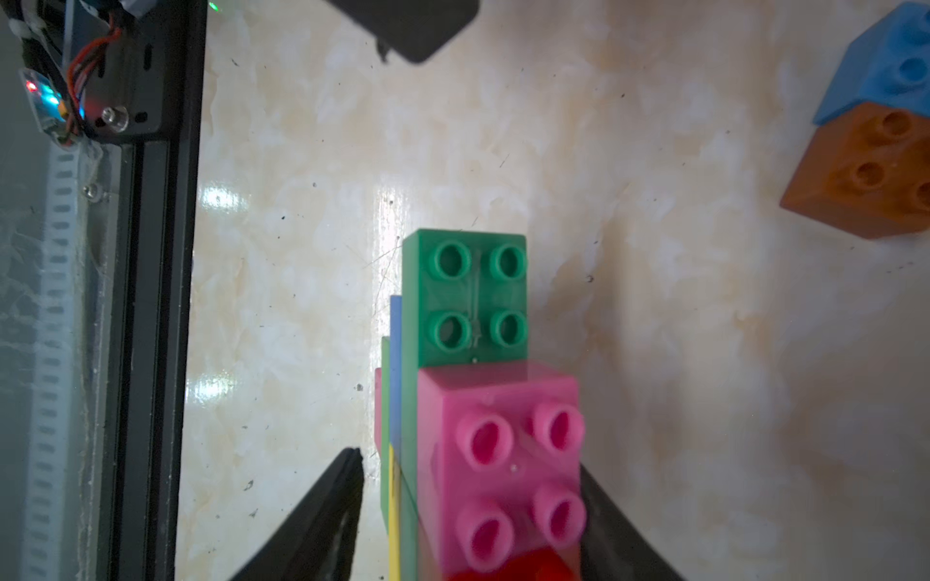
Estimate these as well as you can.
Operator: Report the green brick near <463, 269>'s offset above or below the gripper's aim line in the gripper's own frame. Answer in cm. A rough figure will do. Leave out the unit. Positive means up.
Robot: 5
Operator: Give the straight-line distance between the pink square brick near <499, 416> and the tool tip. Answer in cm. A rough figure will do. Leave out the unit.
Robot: 4
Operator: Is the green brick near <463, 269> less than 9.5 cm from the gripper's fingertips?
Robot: yes
